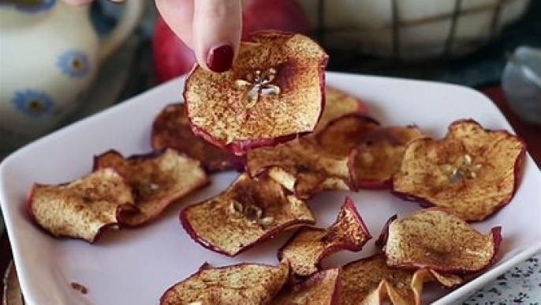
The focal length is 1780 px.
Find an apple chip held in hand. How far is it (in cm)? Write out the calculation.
Position in the image: (259, 93)
Edge pixels: (192, 126), (327, 57)
Size in the image = sqrt((327 - 192)^2 + (126 - 57)^2) = 152 px
Actual size: about 6.1 cm
Depth = focal length * actual size / size in the image = 1780 * 6.1 / 152 = 71.4 cm
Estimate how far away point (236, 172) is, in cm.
77.2
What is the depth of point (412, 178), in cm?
74.7
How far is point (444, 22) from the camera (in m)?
0.857
